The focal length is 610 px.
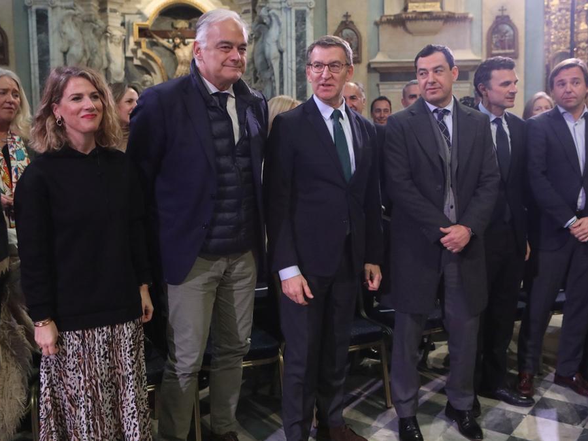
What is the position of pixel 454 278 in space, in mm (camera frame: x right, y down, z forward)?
(661, 240, 2556)

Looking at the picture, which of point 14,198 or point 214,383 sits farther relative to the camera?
point 214,383

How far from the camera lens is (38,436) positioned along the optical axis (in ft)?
7.25

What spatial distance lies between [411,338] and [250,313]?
2.33 feet

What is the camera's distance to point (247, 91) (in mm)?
2387

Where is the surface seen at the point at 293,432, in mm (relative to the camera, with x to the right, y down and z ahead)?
(-4, 833, 2413)

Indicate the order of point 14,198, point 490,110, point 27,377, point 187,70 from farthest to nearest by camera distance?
1. point 187,70
2. point 490,110
3. point 27,377
4. point 14,198

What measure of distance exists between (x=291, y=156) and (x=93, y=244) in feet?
2.61

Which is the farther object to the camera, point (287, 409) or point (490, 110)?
point (490, 110)

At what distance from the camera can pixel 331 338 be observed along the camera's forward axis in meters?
2.47

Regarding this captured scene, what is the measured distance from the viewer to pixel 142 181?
225 cm

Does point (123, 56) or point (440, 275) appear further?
point (123, 56)

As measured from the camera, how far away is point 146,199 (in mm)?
2271

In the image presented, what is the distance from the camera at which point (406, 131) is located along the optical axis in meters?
2.54

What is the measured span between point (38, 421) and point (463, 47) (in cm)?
752

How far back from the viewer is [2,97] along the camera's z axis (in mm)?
2670

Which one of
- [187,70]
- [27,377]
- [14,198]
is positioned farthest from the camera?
[187,70]

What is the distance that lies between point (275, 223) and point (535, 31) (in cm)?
749

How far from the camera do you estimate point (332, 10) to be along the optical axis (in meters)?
8.28

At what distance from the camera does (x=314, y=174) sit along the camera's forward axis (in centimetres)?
233

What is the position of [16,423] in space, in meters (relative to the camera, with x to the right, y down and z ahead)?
(-1.01, 0.73, 2.20)

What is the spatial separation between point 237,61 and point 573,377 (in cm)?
234

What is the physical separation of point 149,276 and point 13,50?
6629 millimetres
